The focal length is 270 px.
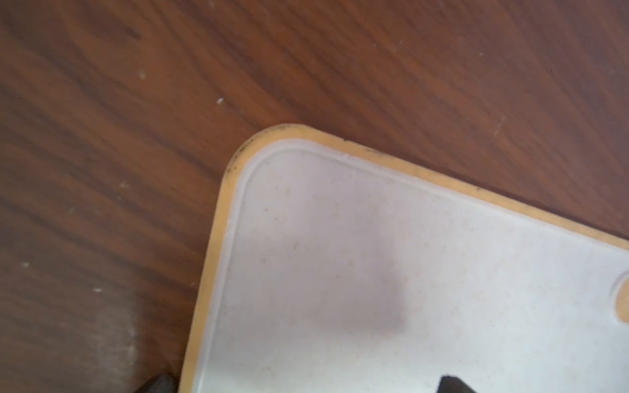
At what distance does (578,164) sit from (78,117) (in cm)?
21.3

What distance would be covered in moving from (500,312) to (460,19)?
12.3 centimetres

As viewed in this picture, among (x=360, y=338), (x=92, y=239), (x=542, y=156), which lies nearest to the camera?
(x=92, y=239)

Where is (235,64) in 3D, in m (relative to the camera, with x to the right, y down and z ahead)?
(-0.027, -0.042, 0.095)

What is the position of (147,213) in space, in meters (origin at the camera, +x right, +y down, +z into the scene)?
(-0.056, 0.006, 0.086)

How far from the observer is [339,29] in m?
0.105

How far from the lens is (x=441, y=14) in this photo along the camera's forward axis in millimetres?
117

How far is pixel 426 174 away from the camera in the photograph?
114 millimetres

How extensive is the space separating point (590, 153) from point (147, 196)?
20.4 cm

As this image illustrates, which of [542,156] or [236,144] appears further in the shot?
[542,156]

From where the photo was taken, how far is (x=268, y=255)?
0.317ft

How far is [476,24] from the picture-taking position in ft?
0.401

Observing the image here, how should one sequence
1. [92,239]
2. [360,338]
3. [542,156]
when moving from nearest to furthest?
[92,239] < [360,338] < [542,156]

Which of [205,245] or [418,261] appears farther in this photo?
[418,261]

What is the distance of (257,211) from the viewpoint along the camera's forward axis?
96 millimetres

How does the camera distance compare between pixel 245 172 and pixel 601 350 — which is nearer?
pixel 245 172

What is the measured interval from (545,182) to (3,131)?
0.693 ft

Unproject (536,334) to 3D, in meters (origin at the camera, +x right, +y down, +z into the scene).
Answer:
(0.111, 0.065, 0.132)

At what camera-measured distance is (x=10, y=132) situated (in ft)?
0.251

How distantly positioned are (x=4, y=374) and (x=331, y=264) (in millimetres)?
112

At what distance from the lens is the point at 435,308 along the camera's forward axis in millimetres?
116

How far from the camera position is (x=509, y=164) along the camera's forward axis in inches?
5.05

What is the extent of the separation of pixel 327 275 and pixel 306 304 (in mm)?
14
